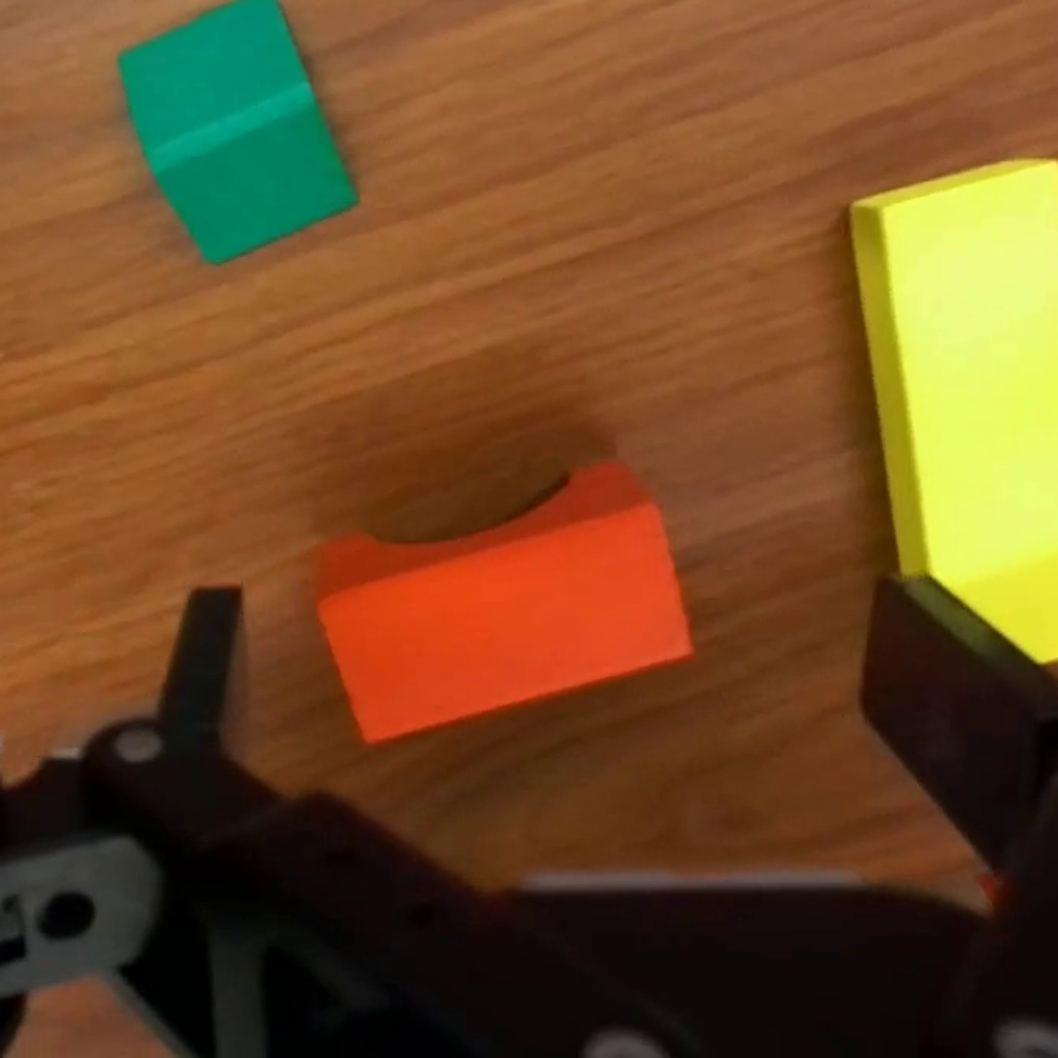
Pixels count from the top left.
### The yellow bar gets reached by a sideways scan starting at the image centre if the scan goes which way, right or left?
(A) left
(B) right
B

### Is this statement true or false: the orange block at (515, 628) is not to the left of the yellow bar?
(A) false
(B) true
A

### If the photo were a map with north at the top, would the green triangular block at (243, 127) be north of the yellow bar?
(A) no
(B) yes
B

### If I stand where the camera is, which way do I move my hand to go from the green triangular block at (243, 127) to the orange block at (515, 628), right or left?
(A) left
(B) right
B

